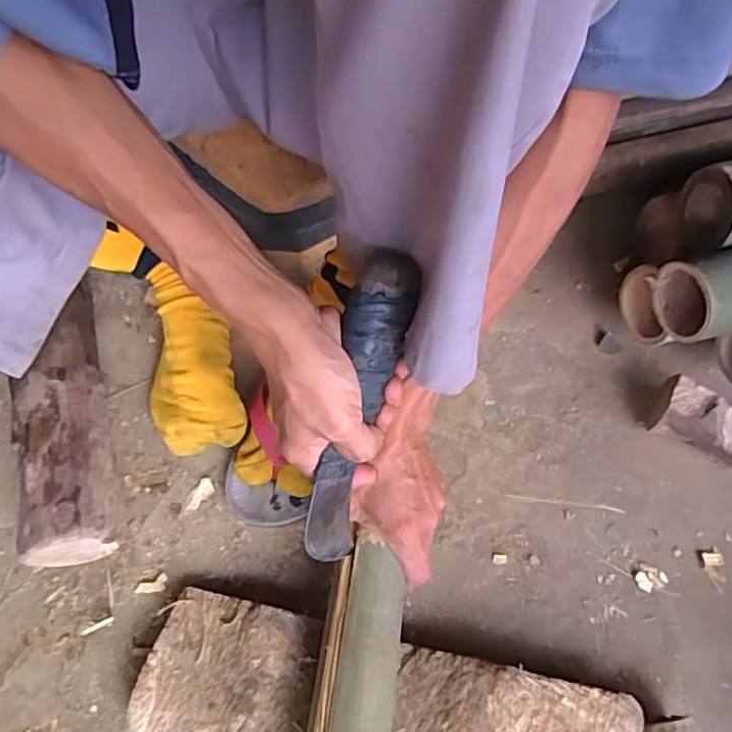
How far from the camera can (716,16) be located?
261 mm

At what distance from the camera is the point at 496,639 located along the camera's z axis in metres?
0.45

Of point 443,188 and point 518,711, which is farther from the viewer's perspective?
point 518,711

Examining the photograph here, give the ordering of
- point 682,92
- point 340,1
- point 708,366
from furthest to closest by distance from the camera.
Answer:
1. point 708,366
2. point 682,92
3. point 340,1

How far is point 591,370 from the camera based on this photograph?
56.0 centimetres

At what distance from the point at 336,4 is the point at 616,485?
0.43 m

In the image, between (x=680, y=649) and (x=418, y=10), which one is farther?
(x=680, y=649)

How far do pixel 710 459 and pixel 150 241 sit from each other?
48.9 cm

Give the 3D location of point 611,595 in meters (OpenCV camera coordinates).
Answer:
(0.200, 0.187, 0.466)

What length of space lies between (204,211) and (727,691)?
1.650 ft

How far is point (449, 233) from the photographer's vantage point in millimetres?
242

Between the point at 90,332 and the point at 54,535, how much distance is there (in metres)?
0.18

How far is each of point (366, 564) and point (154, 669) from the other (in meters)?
0.17

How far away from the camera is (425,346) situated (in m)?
0.31

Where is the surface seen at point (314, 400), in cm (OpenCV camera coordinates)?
(-2.8, 1.9, 31.6)

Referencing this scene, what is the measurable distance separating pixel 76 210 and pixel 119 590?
0.29m

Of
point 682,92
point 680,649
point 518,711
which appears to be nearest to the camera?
point 682,92

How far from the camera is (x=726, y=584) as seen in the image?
1.542 ft

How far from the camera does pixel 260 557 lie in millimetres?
468

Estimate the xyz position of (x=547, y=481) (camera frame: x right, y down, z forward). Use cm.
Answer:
(15.9, 10.1, 50.8)

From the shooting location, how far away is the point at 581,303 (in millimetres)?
589

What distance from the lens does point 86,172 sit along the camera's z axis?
30.1 cm
